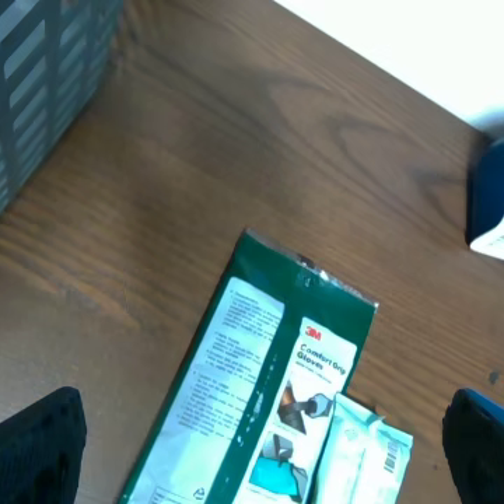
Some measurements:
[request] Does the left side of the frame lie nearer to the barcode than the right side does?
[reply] no
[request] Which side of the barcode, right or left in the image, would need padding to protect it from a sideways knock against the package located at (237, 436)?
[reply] left
